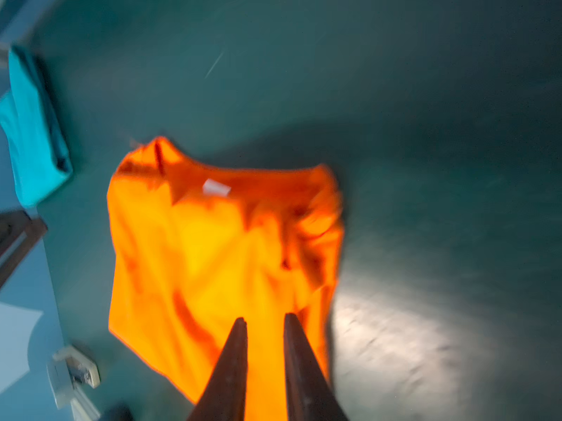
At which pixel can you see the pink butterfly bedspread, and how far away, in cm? Not in frame
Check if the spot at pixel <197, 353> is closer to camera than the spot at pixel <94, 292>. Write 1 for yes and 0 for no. 1
